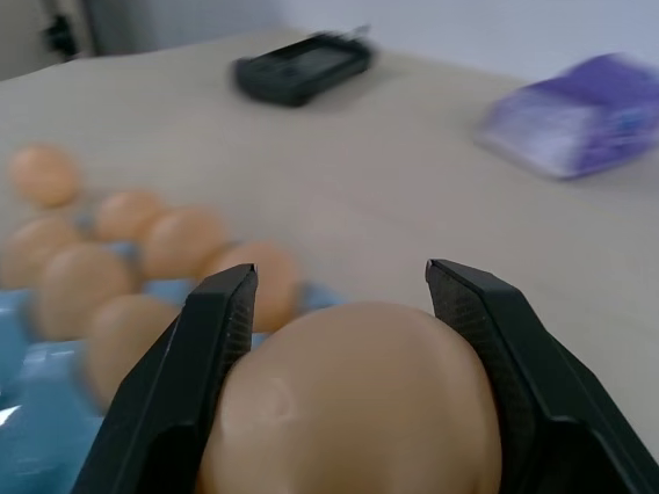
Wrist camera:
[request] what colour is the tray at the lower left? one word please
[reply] blue
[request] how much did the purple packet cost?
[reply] can't tell from the photo
[request] Does the surface at (x=502, y=129) sit beyond the 28 centimetres mark from the camera? (yes/no)
[reply] Yes.
[request] How far from the egg at (x=347, y=422) is the surface at (x=132, y=196)? In centimeters, please. Roughly is fine.
[reply] 21 centimetres.
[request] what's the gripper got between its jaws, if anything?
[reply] a brown egg
